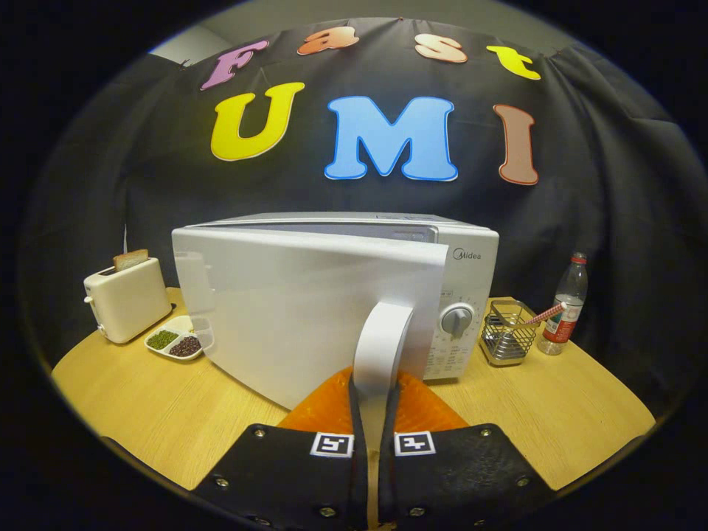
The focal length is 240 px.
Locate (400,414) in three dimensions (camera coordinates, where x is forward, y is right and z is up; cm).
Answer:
(8.4, 1.8, -7.4)

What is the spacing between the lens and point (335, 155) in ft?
1.867

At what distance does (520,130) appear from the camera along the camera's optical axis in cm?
46.4

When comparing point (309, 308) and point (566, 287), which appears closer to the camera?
point (309, 308)

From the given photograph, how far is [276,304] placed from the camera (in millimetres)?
163

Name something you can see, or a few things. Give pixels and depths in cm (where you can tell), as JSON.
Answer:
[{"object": "plastic bottle", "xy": [565, 306], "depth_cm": 23.4}, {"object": "cream toaster", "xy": [125, 298]}, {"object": "white microwave", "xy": [464, 280], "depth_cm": 23.6}, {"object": "wooden table", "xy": [139, 399]}, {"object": "wire basket", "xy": [508, 335]}]

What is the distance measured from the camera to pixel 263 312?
0.572ft

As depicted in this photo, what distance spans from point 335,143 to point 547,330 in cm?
68.7

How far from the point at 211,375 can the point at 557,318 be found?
0.591m

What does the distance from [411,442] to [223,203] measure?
2.455ft

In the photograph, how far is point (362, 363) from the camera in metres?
0.108

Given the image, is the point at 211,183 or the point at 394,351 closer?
the point at 394,351

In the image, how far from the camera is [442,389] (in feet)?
0.916

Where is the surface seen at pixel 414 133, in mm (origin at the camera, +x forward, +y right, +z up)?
(524, 146, 394)

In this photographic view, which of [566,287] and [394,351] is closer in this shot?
[394,351]

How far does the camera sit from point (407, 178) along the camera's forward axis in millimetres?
559

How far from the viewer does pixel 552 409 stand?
0.183 meters

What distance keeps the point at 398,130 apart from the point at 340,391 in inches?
25.45
